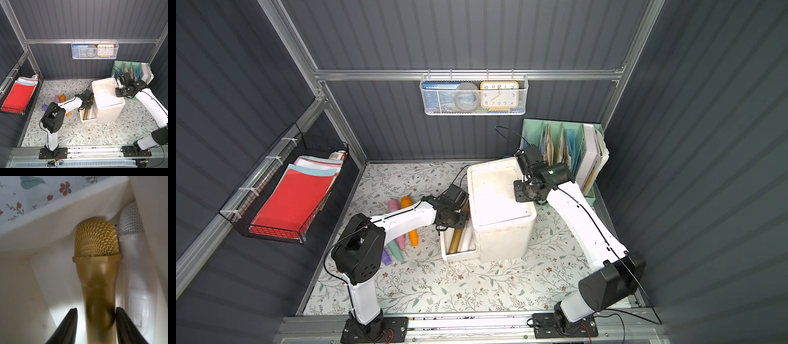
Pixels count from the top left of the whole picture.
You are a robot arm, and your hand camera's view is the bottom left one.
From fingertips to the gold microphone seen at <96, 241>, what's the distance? About 6.7 cm
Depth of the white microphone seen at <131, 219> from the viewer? About 8.1 cm
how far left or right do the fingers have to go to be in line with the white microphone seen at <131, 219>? 3.1 cm right
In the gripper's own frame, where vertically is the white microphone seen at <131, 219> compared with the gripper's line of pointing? 8.0 cm up
